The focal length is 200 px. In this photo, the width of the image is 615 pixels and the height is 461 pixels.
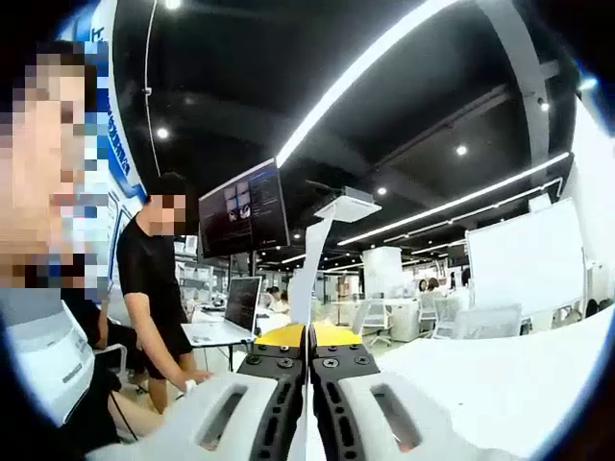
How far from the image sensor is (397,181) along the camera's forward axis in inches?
127.31

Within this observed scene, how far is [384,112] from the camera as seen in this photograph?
1.991 meters

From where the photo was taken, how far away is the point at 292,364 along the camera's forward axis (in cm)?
6.5

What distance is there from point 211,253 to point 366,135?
93.45 inches

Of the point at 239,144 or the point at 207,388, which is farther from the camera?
the point at 239,144

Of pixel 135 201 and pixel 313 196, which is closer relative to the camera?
pixel 135 201

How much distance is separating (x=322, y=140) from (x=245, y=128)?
3.404 ft

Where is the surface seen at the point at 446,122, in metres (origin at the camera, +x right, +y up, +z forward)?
(1.775, 1.434, 1.845)

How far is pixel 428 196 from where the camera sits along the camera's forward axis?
3585 millimetres

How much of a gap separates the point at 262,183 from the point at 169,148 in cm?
274.2

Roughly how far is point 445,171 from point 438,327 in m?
2.513

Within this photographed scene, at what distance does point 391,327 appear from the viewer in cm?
325.5

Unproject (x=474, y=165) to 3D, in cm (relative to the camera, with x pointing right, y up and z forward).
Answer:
(288.1, 118.8, 247.0)

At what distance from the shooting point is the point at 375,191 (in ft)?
11.751

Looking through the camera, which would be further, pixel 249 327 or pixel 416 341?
pixel 416 341

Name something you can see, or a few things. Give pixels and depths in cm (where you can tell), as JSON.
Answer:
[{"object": "glossy monitor", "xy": [244, 208], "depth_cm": 85.4}, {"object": "white sheet", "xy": [307, 288]}]

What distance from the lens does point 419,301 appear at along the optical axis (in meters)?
3.205

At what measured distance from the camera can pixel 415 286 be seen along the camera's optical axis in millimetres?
4454
